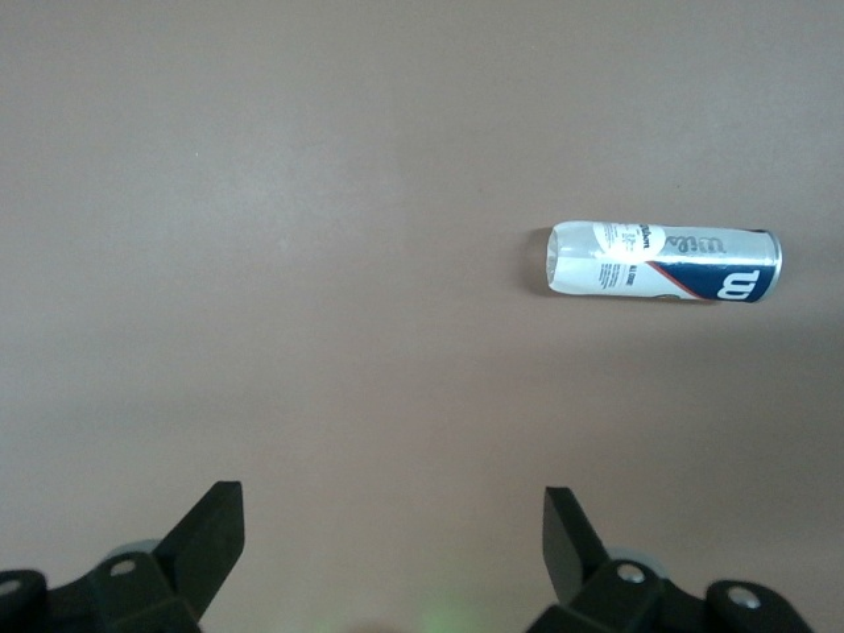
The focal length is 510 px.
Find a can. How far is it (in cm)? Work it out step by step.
Position in the image: (596, 257)
Edges: (662, 297), (666, 226)
Apparent span = √((666 − 662)² + (297 − 226)²) = 71 px
Actual span ≈ 7.0 cm
Depth = focal length × actual span / apparent span = 510 × 7.0 / 71 = 50.3 cm
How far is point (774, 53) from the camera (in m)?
0.513
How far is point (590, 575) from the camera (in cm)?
11.2
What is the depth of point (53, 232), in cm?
59.9
